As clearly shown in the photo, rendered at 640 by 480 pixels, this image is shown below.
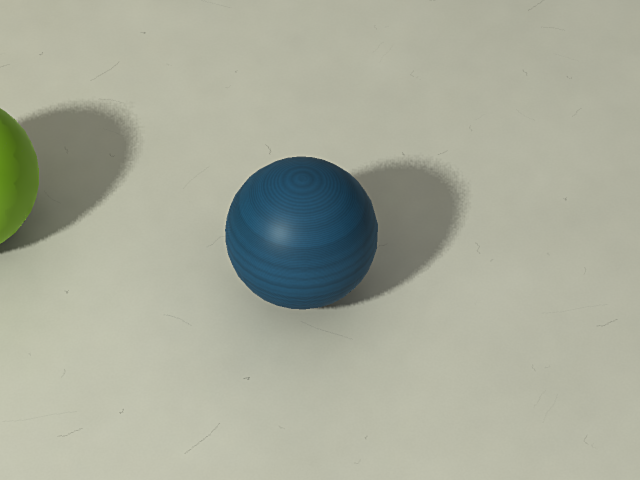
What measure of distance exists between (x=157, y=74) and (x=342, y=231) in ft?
0.544

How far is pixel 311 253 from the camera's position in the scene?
1.766 feet

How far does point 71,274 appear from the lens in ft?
1.928

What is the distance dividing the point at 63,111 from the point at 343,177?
157mm

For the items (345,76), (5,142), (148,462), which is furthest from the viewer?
(345,76)

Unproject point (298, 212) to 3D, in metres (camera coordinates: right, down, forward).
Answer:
(-0.008, -0.010, 0.538)

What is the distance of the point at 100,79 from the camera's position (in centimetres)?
66.6

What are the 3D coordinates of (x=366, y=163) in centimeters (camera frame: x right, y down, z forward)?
(1.9, -3.2, 63.3)

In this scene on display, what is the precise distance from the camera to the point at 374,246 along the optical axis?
0.558 meters

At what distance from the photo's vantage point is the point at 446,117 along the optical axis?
2.142 feet

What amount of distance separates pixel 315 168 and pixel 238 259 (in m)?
0.043

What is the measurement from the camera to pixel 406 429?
0.540 metres

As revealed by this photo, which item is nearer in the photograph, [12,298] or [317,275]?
[317,275]

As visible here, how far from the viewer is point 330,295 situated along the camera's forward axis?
55.3cm

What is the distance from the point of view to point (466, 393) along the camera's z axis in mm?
551

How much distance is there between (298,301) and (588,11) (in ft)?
0.784

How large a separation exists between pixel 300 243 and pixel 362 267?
29mm

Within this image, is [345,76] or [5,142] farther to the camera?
[345,76]

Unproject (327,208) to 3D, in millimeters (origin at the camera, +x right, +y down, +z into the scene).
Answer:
(3, -11, 540)

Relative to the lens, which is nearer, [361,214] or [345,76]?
[361,214]

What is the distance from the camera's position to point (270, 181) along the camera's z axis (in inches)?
21.54

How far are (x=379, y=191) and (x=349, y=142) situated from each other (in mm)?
31

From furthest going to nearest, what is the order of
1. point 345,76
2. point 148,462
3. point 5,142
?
1. point 345,76
2. point 5,142
3. point 148,462
